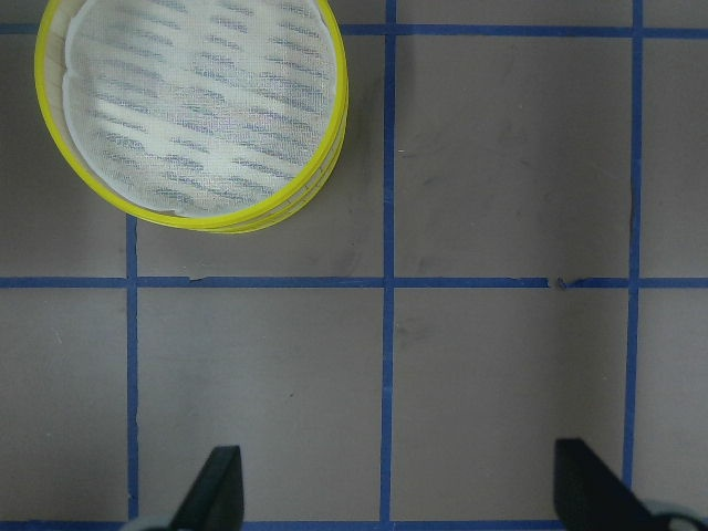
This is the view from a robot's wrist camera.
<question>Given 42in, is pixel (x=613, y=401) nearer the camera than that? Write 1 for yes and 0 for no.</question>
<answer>1</answer>
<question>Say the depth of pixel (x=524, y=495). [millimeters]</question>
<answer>approx. 500mm</answer>
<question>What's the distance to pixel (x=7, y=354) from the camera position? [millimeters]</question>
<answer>approx. 485mm</answer>
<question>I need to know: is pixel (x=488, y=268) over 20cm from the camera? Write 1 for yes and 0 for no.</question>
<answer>1</answer>
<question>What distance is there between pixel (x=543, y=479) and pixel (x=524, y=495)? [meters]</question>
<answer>approx. 0.024m</answer>
